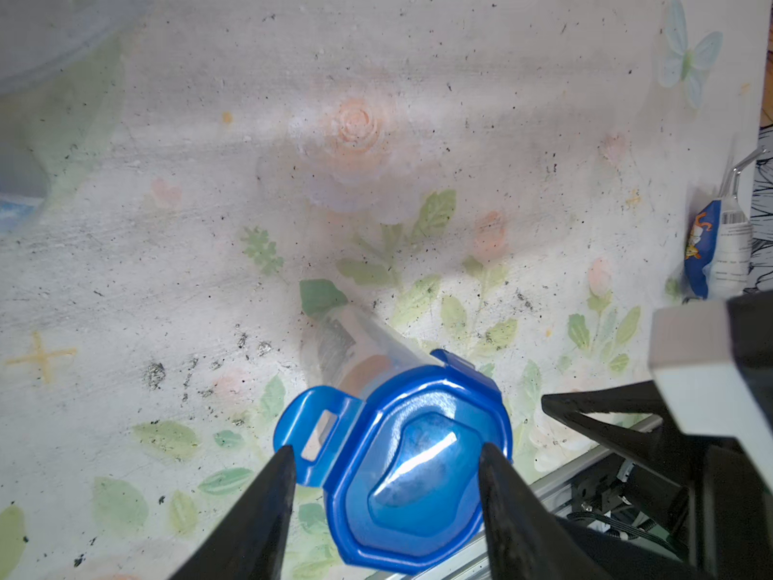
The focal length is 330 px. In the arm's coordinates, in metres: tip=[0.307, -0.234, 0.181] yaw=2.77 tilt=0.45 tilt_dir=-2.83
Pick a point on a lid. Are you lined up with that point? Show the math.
Lid: at (393, 466)
Going straight down, the gripper lands at: (360, 402)
Error right in the image ≈ 0.011 m
Error up in the image ≈ -0.027 m
Image right, in the arm's axes = (cos(yaw), sin(yaw)) = (cos(2.77), sin(2.77)) = (-0.932, 0.363)
Image up, in the arm's axes = (-sin(yaw), cos(yaw)) = (-0.363, -0.932)
Move = error right · image right + error up · image up = 0.011 · (-0.932, 0.363) + (-0.027) · (-0.363, -0.932) = (0.000, 0.029) m
Target = tip + move = (0.307, -0.234) + (0.000, 0.029) = (0.307, -0.205) m
Length of the move = √(0.000² + 0.029²) = 0.029 m
Lined up (within 0.02 m)? 0.029 ≥ 0.02, so no
